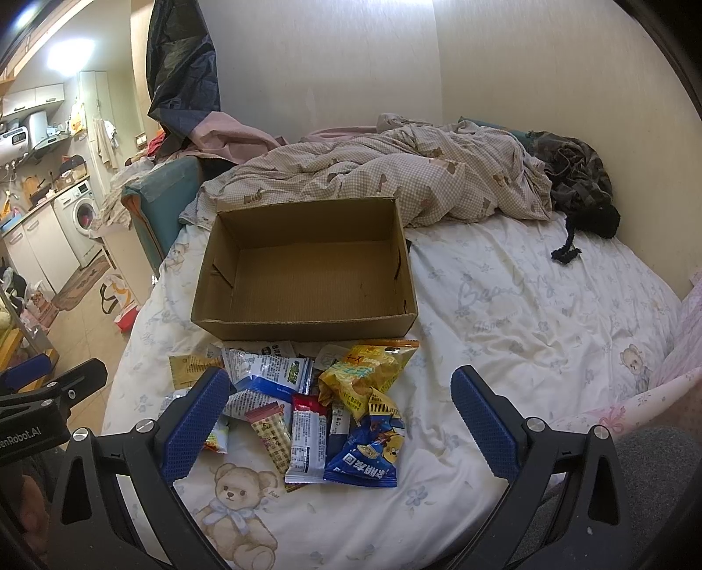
How far is the empty cardboard box at column 306, row 271 beyond the blue bear bag at column 367, row 451 as seen from the camera? Answer in inches. Leave out the unit. 9.0
Which sits closer to the camera, the yellow bag at column 365, row 372 or the crumpled checked duvet at column 395, row 176, in this frame? yellow bag
Would the spot at pixel column 491, row 255 be farther from the viewpoint than the spot at pixel column 145, row 395? (yes/no) Yes
Depth check: which is nearer the camera, the spot at pixel column 172, row 296 or the spot at pixel column 342, row 403? spot at pixel column 342, row 403
What's the length of the vector from the empty cardboard box at column 306, row 271 to the spot at pixel column 270, row 392? Answer in inches. Leave out the unit. 8.8
